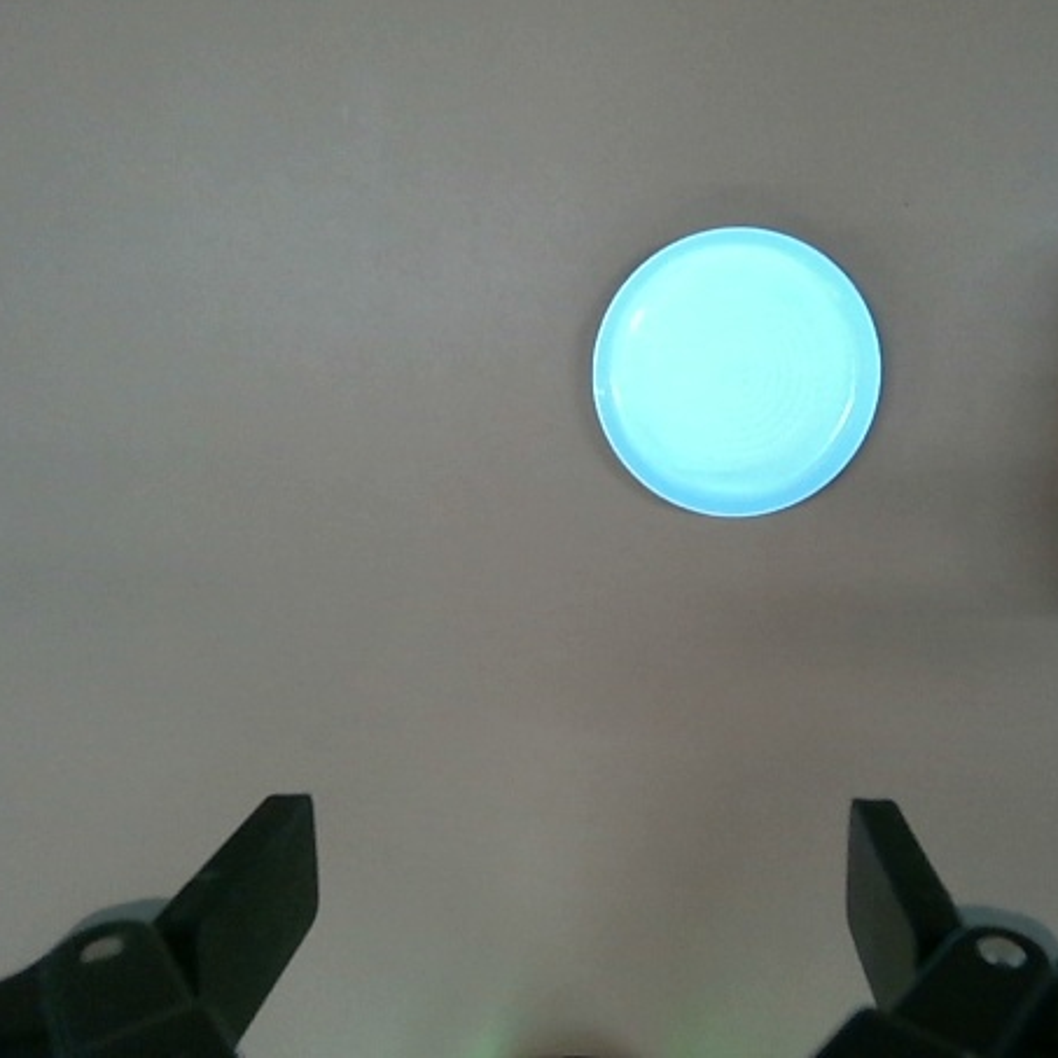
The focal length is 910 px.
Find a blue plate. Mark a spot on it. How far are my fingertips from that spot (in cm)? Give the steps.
Where the fingertips would meet: pixel (581, 849), depth ~ 16.4 cm
Blue plate: pixel (736, 351), depth ~ 59.3 cm
Ahead = object depth - fingertip depth = 59.3 - 16.4 = 42.9 cm
Right of the fingertips ~ 7.5 cm
Down from the fingertips ~ -16.4 cm
Total distance = sqrt(ahead**2 + right**2 + down**2) = sqrt(42.9**2 + 7.5**2 + (-16.4)**2) = 46.5 cm
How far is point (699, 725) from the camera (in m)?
0.646
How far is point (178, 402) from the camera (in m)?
0.624
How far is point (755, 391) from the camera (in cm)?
59.7
